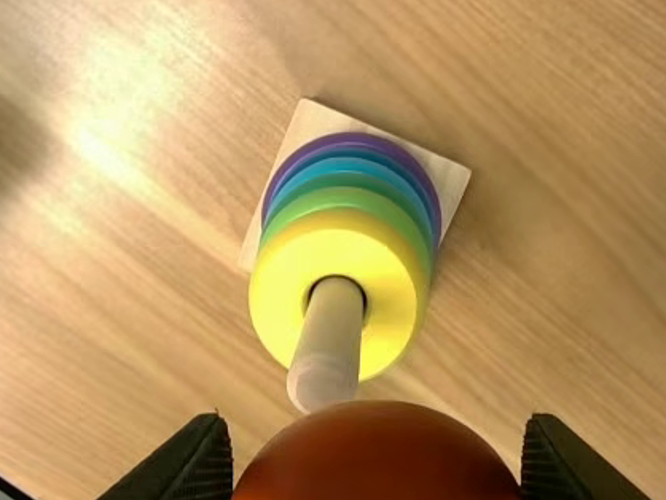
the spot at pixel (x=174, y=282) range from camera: 31.7 centimeters
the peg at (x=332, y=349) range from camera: 12.9 centimeters
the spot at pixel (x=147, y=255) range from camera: 31.4 centimeters
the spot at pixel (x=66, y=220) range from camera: 31.2 centimeters
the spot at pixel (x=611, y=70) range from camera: 27.5 centimeters
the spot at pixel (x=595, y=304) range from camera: 30.5 centimeters
